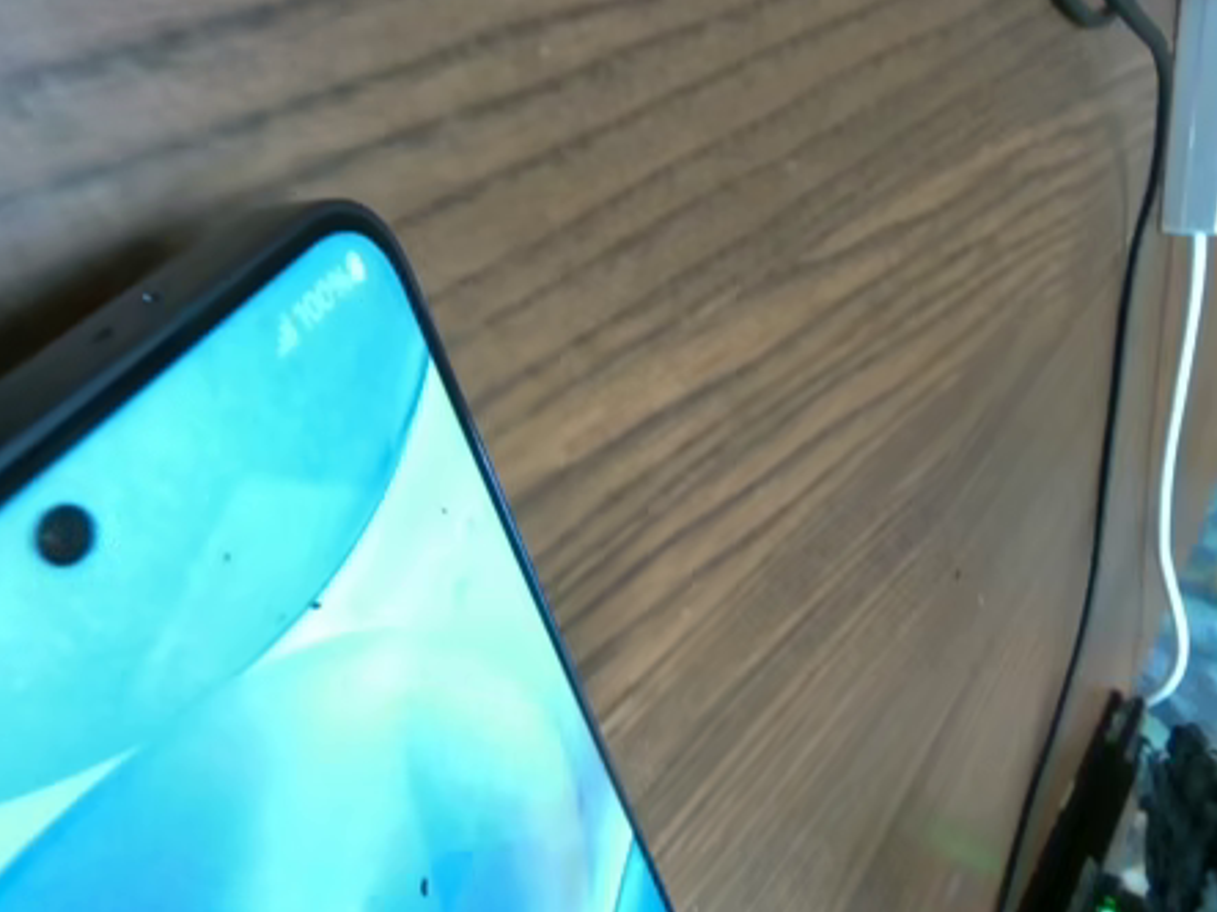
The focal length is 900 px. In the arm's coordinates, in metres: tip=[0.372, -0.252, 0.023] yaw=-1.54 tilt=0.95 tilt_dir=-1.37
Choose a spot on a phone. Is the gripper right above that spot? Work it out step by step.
Phone: at (232, 743)
Spot straight below the gripper: (555, 700)
Offset right in the image ≈ -0.038 m
Offset up in the image ≈ 0.017 m (measured parallel to the ground, though from here the point appears below the landing spot)
Image right, in the arm's axes = (cos(yaw), sin(yaw)) = (cos(-1.54), sin(-1.54)) = (0.031, -1.000)
Image up, in the arm's axes = (-sin(yaw), cos(yaw)) = (1.000, 0.031)
Move = offset right × image right + offset up × image up = -0.038 × (0.031, -1.000) + 0.017 × (1.000, 0.031) = (0.016, 0.039) m
Target = tip + move = (0.372, -0.252) + (0.016, 0.039) = (0.388, -0.213) m
Length of the move = √(0.016² + 0.039²) = 0.042 m
Lined up (within 0.02 m)? 0.042 ≥ 0.02, so no
